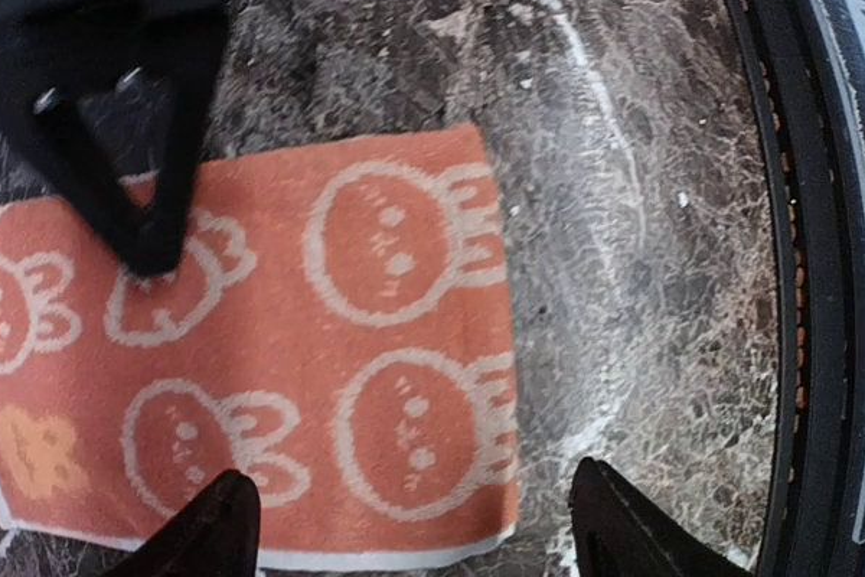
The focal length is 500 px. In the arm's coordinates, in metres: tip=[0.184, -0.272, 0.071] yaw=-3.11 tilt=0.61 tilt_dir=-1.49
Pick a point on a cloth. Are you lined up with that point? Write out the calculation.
Cloth: pixel (322, 352)
Going straight down, the gripper lands at: (419, 450)
Offset right in the picture ≈ -0.029 m
Offset up in the picture ≈ 0.028 m
Picture right, in the arm's axes = (cos(yaw), sin(yaw)) = (cos(-3.11), sin(-3.11)) = (-1.000, -0.032)
Picture up, in the arm's axes = (-sin(yaw), cos(yaw)) = (0.032, -1.000)
Move = offset right × picture right + offset up × picture up = -0.029 × (-1.000, -0.032) + 0.028 × (0.032, -1.000) = (0.030, -0.027) m
Target = tip + move = (0.184, -0.272) + (0.030, -0.027) = (0.214, -0.299) m
Distance to move = √(0.030² + (-0.027)²) = 0.040 m
Lined up (within 0.02 m)? 0.040 ≥ 0.02, so no
